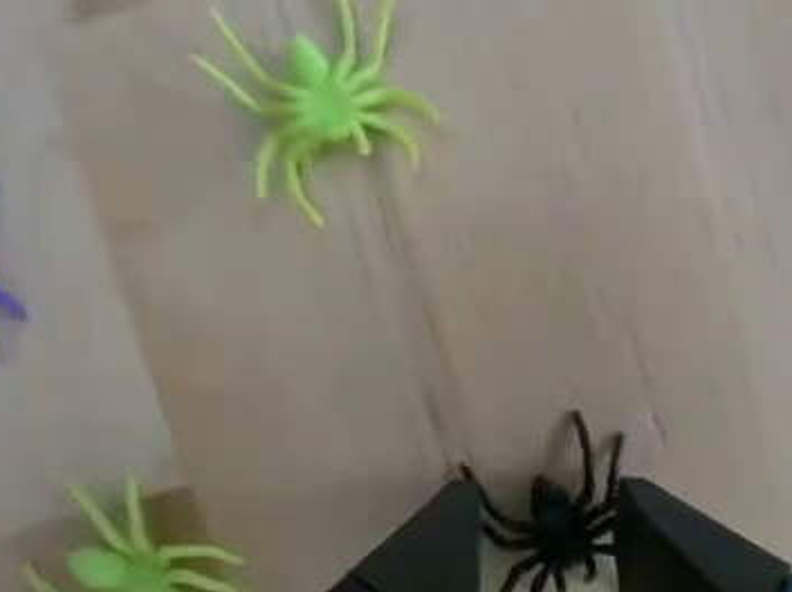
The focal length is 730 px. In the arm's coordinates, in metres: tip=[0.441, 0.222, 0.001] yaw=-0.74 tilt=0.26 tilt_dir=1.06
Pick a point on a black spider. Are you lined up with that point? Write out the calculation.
Black spider: pixel (548, 528)
Going straight down, the gripper lands at: (561, 502)
Offset right in the picture ≈ -0.002 m
Offset up in the picture ≈ -0.003 m
Picture right, in the arm's axes = (cos(yaw), sin(yaw)) = (cos(-0.74), sin(-0.74)) = (0.738, -0.674)
Picture up, in the arm's axes = (-sin(yaw), cos(yaw)) = (0.674, 0.738)
Move = offset right × picture right + offset up × picture up = -0.002 × (0.738, -0.674) + (-0.003) × (0.674, 0.738) = (-0.003, -0.001) m
Goal = tip + move = (0.441, 0.222) + (-0.003, -0.001) = (0.438, 0.221) m
Distance to move = √((-0.003)² + (-0.001)²) = 0.003 m
Lined up (within 0.02 m)? 0.003 < 0.02, so yes
